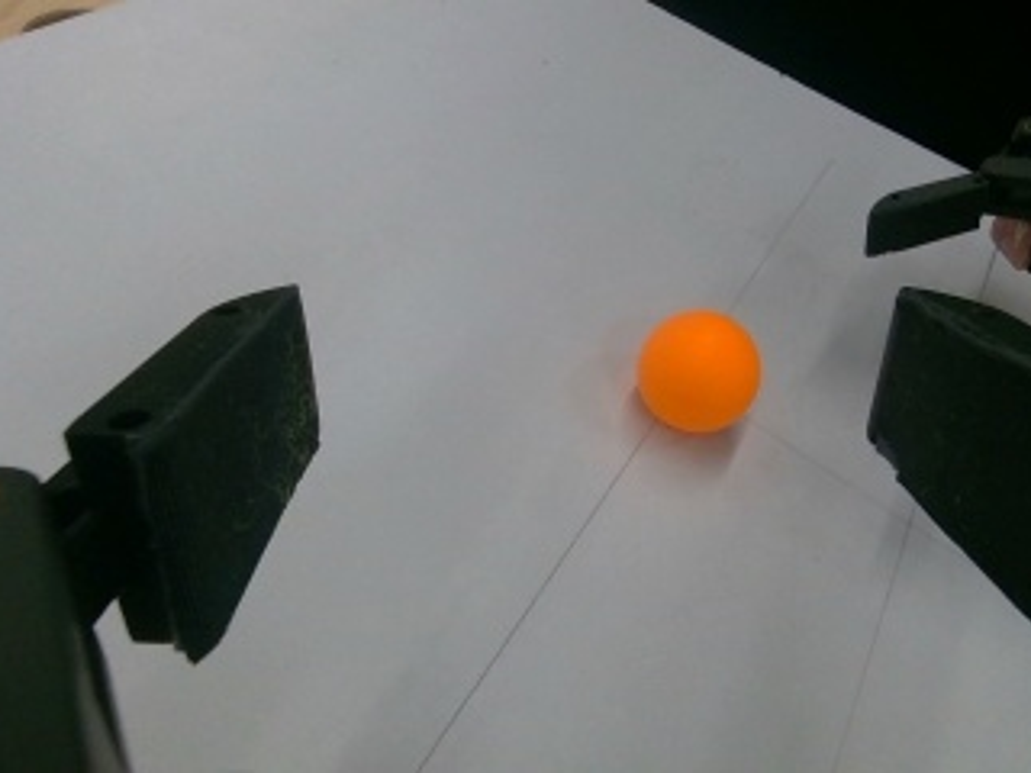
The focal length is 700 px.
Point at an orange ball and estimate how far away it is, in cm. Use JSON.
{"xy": [700, 352], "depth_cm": 21.5}
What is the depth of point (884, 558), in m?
0.231
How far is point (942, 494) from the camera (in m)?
0.088
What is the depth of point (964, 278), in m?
0.333
